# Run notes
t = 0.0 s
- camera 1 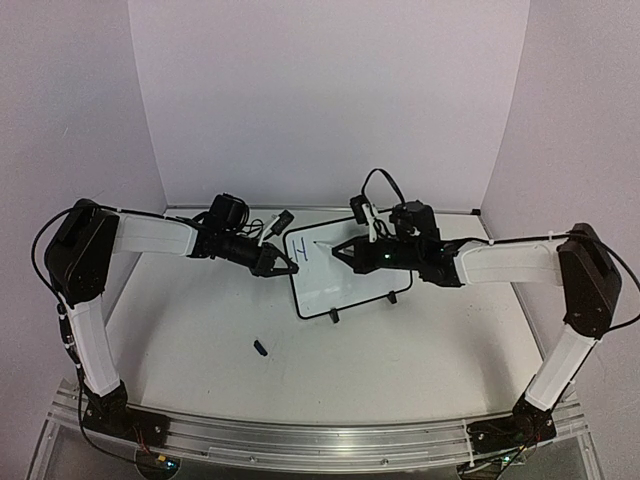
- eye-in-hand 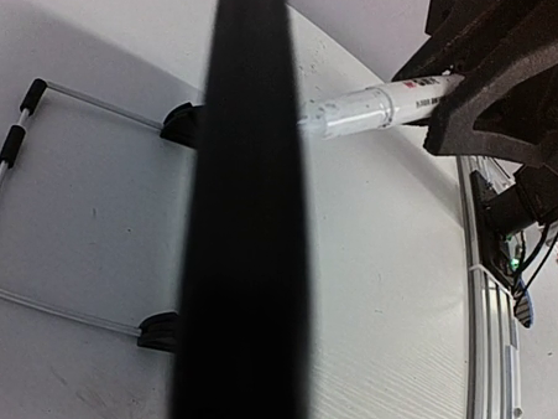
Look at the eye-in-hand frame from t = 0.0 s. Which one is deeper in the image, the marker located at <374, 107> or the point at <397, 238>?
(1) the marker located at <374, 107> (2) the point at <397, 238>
2
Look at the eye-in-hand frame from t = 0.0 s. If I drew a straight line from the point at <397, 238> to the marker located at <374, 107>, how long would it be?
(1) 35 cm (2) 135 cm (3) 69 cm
1
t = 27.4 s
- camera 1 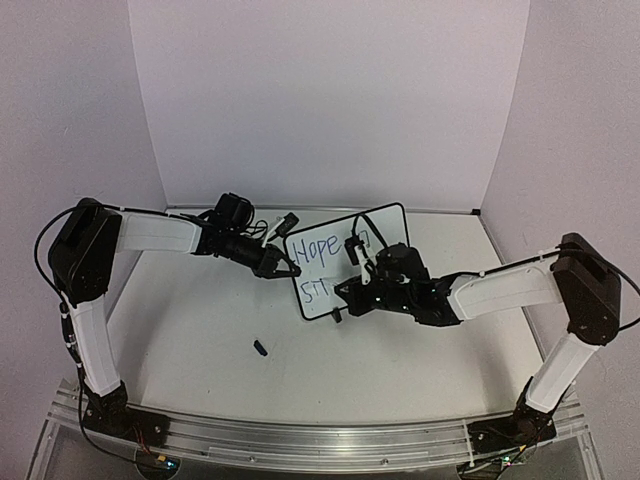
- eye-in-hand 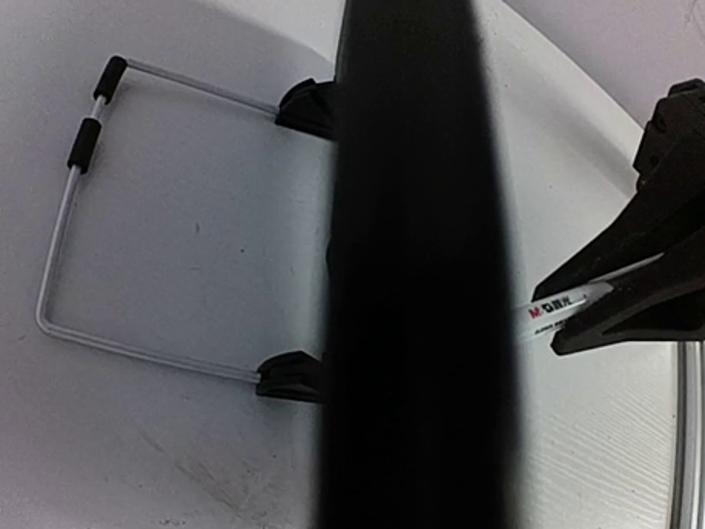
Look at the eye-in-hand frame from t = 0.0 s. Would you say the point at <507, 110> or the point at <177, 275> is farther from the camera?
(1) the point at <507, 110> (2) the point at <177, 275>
2
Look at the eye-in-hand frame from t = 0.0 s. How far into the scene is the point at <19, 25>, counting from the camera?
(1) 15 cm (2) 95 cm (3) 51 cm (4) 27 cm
4
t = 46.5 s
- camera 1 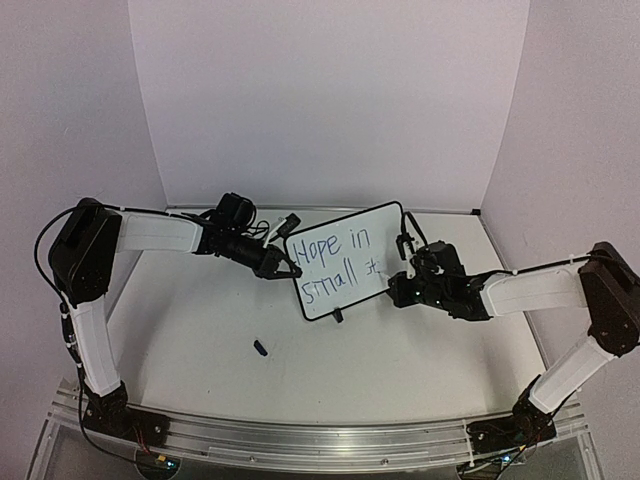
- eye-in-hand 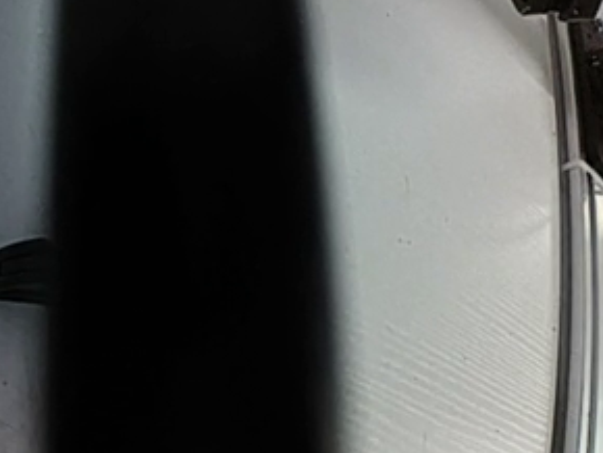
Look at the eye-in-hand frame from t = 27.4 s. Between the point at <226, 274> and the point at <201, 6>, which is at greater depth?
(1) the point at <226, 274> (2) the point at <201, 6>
2
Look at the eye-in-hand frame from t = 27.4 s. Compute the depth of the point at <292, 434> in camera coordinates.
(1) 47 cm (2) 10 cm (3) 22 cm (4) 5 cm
3
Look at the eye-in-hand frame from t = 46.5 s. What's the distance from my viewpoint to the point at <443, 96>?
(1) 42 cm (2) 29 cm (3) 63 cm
1
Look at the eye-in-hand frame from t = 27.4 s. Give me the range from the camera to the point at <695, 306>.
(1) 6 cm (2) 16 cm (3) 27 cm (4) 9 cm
2
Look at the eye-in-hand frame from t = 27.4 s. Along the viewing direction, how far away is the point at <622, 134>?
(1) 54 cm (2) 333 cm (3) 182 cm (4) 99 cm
1
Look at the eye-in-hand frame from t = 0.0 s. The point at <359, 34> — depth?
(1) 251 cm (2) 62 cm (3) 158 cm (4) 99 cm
2
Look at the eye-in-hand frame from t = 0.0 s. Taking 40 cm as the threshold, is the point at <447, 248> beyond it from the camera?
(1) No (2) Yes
2
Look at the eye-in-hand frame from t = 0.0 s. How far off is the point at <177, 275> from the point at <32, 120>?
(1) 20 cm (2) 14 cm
2
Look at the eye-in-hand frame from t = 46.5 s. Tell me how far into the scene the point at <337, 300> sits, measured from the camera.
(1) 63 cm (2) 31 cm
2
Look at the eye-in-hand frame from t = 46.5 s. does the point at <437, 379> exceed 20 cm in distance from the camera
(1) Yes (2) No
1
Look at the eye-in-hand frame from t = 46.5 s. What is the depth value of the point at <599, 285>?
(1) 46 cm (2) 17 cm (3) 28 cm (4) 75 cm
1
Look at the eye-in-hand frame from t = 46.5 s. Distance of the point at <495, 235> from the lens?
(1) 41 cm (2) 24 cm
1
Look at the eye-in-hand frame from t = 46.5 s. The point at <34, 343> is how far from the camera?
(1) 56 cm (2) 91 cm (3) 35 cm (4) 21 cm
4
